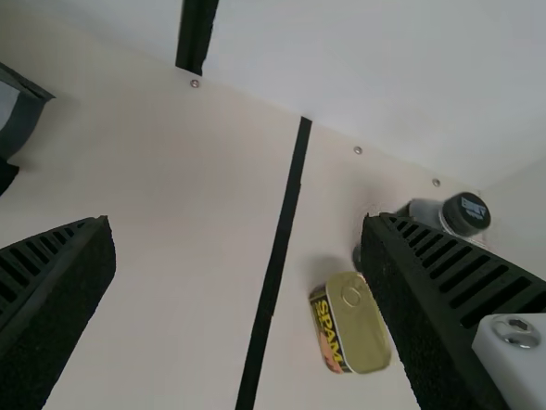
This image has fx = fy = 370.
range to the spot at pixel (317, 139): 0.533 m
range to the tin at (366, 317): 0.381 m
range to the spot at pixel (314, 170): 0.507 m
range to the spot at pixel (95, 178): 0.398 m
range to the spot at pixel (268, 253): 0.429 m
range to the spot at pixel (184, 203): 0.421 m
